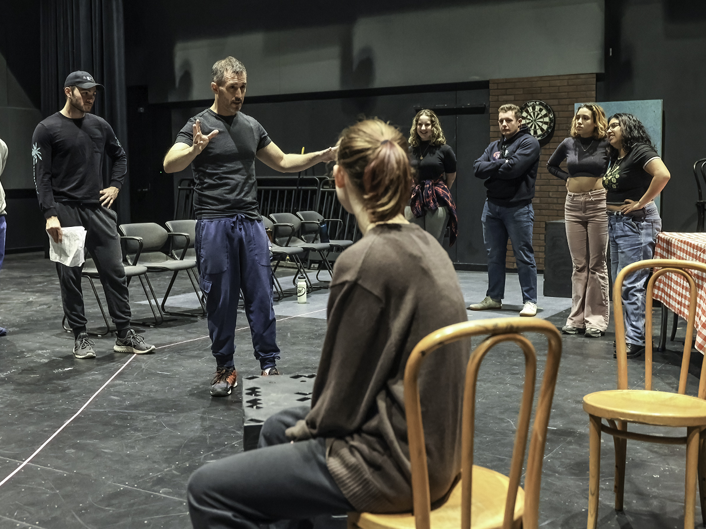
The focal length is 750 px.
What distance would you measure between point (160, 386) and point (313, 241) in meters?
4.24

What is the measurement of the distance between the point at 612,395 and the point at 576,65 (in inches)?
255

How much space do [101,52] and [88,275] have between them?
21.0ft

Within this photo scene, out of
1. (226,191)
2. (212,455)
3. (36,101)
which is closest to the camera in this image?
(212,455)

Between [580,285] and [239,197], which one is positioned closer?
[239,197]

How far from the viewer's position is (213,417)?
3.35m

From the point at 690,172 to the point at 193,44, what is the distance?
6628 mm

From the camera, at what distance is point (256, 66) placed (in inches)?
389

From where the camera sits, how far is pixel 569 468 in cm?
273

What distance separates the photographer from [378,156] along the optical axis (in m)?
1.47

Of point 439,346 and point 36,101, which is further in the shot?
point 36,101

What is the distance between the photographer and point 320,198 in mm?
9648

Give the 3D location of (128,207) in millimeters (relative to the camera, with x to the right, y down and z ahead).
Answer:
(-3260, -833, 10782)

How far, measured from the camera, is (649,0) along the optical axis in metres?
7.85

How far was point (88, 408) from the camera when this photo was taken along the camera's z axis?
3511 mm

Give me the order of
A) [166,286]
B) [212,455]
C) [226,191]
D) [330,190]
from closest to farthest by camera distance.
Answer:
[212,455] < [226,191] < [166,286] < [330,190]

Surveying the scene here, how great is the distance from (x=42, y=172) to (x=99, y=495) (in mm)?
2394

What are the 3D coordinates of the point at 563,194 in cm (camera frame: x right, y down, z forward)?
(230, -76, 828)

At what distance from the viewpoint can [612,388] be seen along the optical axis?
3820 millimetres

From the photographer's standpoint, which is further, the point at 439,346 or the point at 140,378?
the point at 140,378

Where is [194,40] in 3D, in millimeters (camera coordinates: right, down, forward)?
(-2222, -3136, 10430)

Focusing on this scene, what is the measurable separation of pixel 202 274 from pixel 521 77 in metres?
5.85

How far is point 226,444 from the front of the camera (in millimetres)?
3004
